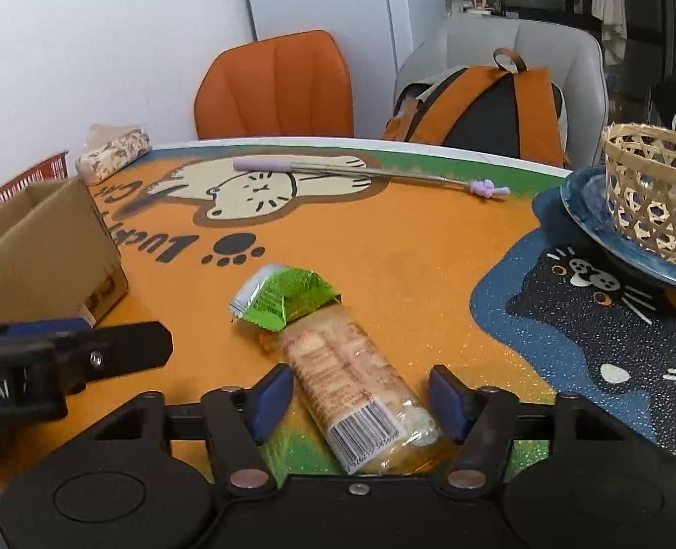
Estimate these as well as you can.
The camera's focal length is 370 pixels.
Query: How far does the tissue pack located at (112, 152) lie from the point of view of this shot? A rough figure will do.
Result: approx. 56 centimeters
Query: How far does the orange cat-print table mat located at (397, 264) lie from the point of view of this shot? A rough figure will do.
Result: approx. 24 centimeters
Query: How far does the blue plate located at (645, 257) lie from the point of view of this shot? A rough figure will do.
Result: approx. 16 centimeters
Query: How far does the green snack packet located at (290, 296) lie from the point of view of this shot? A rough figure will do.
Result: approx. 19 centimeters
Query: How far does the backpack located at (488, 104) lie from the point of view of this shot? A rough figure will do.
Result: approx. 55 centimeters
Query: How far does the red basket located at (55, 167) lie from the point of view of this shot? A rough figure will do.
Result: approx. 53 centimeters
